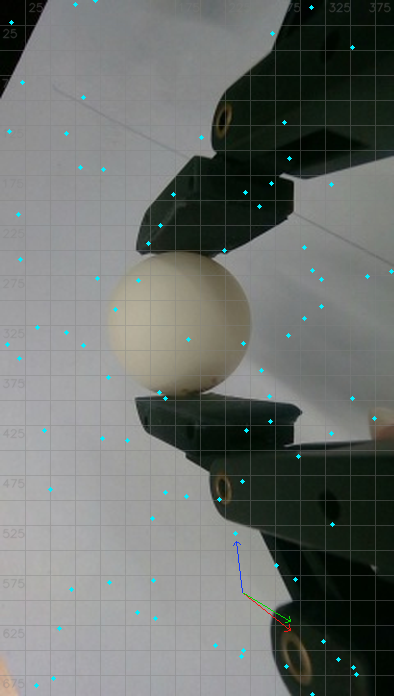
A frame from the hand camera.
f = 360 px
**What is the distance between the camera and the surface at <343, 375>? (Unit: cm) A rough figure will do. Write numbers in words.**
Fifteen centimetres.

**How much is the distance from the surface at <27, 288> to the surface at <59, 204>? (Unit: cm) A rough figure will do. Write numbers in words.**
Six centimetres.

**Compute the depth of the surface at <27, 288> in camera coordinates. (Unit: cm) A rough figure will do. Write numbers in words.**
Twenty-five centimetres.

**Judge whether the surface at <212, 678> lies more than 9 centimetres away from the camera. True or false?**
True.

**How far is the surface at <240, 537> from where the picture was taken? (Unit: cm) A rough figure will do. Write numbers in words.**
Sixteen centimetres.

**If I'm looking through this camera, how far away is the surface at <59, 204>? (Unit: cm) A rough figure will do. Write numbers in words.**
Twenty-four centimetres.

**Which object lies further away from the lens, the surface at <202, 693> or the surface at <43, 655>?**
The surface at <43, 655>.

